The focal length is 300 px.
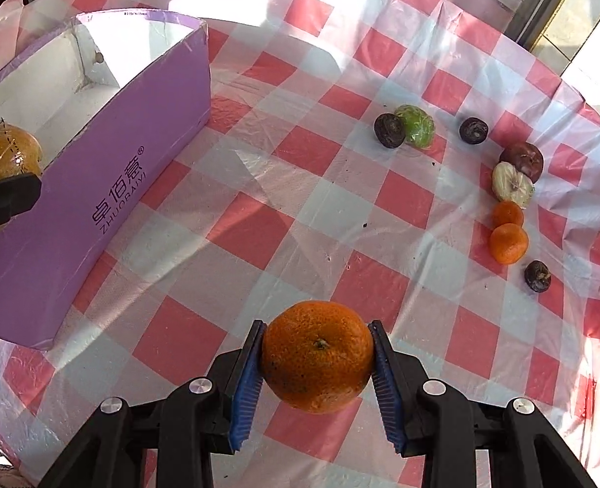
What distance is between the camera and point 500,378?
22.2cm

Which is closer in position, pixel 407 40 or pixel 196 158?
pixel 196 158

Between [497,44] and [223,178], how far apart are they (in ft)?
1.220

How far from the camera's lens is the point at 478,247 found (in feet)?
0.936

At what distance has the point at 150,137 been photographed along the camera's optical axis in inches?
8.55

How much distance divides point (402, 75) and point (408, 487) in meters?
0.466

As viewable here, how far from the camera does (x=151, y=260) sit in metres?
0.230

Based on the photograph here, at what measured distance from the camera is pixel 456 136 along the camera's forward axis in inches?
14.50

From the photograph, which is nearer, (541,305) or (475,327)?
(475,327)

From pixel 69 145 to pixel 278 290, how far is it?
0.182m

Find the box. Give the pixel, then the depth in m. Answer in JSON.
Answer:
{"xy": [83, 204], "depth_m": 0.170}

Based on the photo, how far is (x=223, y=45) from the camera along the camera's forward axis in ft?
1.183

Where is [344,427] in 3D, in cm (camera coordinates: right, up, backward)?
(3.1, -13.4, -19.3)

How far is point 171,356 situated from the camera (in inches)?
7.85

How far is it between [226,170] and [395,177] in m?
0.174

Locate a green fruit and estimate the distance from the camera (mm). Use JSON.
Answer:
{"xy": [415, 126], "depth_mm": 322}

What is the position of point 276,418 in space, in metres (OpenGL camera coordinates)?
(-0.018, -0.123, -0.191)

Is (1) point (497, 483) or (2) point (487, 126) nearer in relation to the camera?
(1) point (497, 483)

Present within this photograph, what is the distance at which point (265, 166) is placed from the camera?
29.0cm
